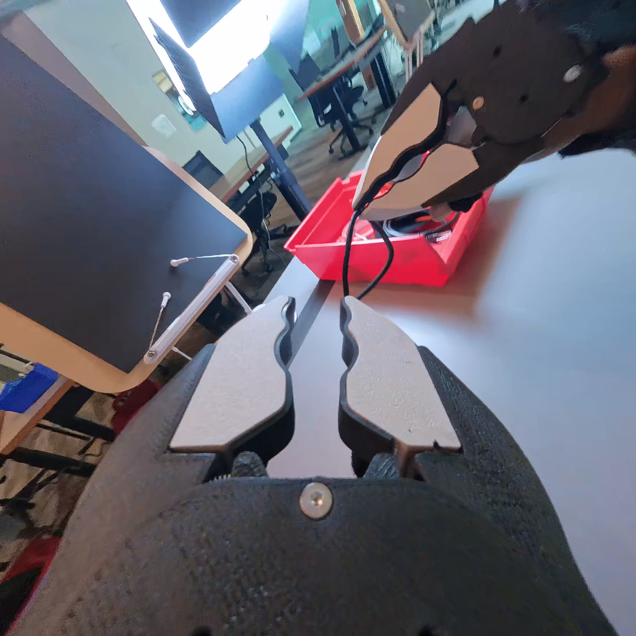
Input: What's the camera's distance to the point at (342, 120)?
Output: 2934 mm.
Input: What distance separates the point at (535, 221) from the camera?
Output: 367 mm.
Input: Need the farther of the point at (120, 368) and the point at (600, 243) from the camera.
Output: The point at (120, 368).
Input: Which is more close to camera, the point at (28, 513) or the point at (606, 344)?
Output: The point at (606, 344).
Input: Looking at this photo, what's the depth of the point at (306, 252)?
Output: 484 mm.
